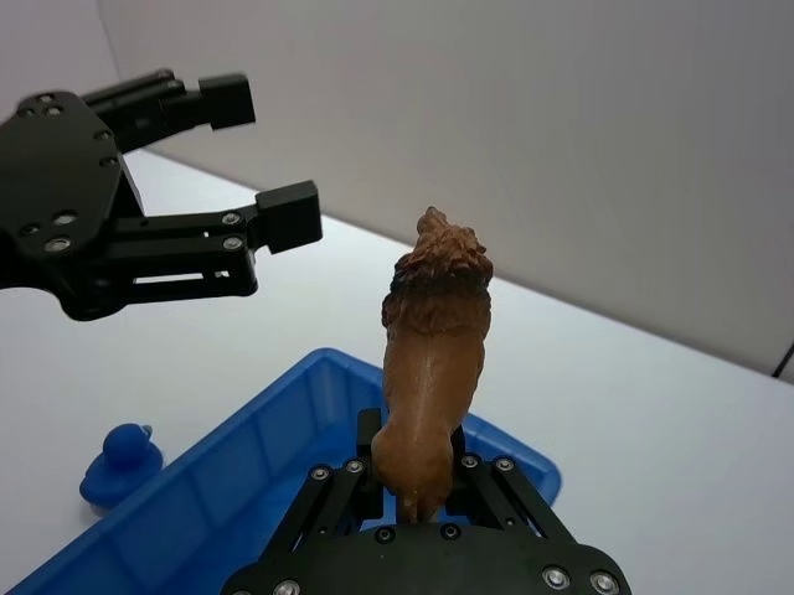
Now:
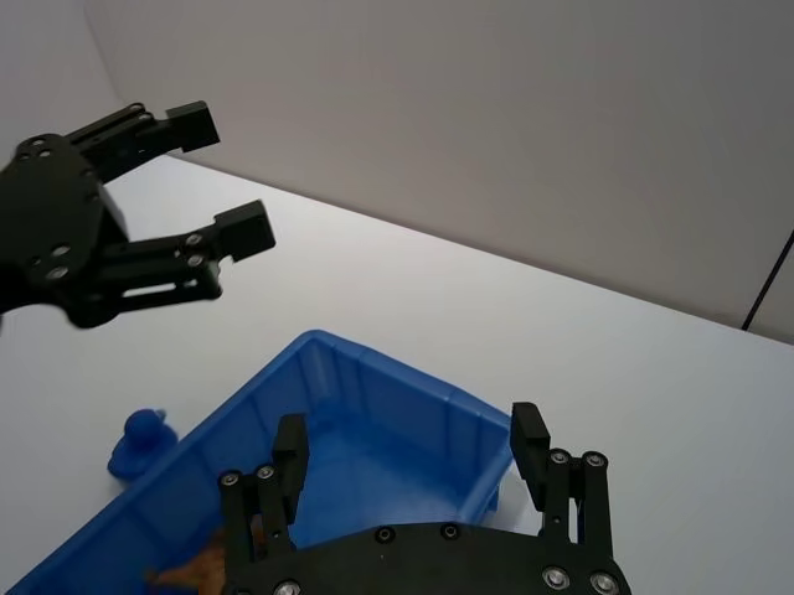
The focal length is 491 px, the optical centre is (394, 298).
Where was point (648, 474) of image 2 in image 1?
[687, 531]
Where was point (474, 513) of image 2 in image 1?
hidden
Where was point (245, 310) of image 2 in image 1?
[245, 324]
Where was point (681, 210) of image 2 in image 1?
[717, 247]
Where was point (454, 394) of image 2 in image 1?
[483, 429]
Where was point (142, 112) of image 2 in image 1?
[170, 79]
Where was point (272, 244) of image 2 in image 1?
[318, 237]
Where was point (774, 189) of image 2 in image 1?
out of view
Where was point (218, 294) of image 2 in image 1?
[253, 289]
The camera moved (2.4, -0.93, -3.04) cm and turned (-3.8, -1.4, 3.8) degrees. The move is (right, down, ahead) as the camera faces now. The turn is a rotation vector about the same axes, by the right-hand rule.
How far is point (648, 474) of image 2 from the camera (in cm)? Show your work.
Same point in image 1: (687, 531)
Lens distortion: small
Without the rotation = (687, 531) rotated by (3.8, 1.4, -3.8) degrees = (709, 476)
Shift in x = 709 - 648 = 61 px
Pixels from centre = 709 - 394 = 315 px
Depth = (focal length * move right - pixels from centre * move ahead) / shift = (491 * 2.4 - 315 * (-3.04)) / 61 = (1178.4 - (-957.6)) / 61 = 2136 / 61 = 35.0 cm
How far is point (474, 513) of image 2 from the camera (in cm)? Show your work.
Same point in image 1: hidden, so can't triangulate
Depth by eye ≈ 26.0 cm
